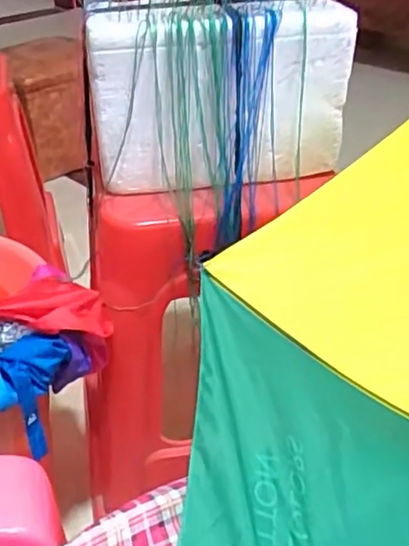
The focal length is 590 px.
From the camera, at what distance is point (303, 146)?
0.657 metres

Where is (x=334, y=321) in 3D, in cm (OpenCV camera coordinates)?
(10.3, 3.8, 48.0)

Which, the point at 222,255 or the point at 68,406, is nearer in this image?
the point at 222,255

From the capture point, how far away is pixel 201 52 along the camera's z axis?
58.0 centimetres

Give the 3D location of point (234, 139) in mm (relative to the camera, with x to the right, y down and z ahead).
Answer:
(30, -136, 604)

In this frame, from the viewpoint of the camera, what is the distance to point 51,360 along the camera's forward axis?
59.2cm

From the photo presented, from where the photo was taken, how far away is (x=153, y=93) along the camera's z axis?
1.967 ft

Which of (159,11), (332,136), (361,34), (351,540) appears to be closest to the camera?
(351,540)

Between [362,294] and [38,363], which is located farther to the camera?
[38,363]

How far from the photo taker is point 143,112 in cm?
60.5

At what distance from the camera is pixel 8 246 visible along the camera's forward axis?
0.776 metres

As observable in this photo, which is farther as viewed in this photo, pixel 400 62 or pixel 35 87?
pixel 400 62

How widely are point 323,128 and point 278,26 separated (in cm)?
12.5

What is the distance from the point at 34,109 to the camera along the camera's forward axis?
4.892ft

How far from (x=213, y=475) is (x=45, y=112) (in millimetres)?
1311

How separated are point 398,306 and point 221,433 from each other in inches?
7.73

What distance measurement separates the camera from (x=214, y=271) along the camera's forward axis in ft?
1.514

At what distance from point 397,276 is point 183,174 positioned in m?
0.253

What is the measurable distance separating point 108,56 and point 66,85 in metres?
1.013

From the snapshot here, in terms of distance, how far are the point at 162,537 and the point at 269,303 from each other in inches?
7.37

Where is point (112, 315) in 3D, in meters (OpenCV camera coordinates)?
(-0.102, 0.047, 0.657)

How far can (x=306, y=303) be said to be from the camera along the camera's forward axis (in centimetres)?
47.7

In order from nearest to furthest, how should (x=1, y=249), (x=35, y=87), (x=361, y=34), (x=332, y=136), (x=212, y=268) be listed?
1. (x=212, y=268)
2. (x=332, y=136)
3. (x=1, y=249)
4. (x=35, y=87)
5. (x=361, y=34)
